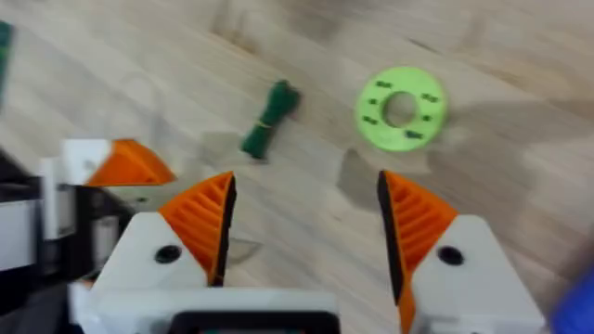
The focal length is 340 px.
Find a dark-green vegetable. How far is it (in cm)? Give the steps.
Location: (269, 118)
Edge pixels: (248, 153), (291, 86)
Size in pixels = √((291 − 248)² + (153 − 86)²) = 80 px
Physical size ≈ 9.4 cm
Distance from the camera = focal length × physical size / size in pixels = 340 × 9.4 / 80 = 40.0 cm
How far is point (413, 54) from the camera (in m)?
0.36
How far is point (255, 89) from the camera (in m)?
0.43
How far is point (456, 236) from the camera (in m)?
0.12
